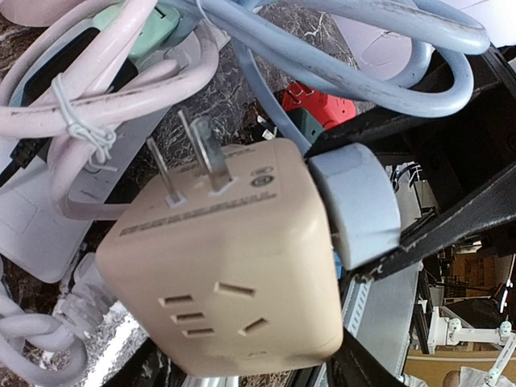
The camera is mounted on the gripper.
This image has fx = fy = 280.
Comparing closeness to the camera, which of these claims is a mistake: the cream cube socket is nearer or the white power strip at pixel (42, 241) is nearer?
the white power strip is nearer
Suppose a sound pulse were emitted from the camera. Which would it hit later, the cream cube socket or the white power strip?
the white power strip
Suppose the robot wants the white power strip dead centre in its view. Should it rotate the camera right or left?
left
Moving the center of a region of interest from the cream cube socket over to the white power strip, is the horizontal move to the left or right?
left
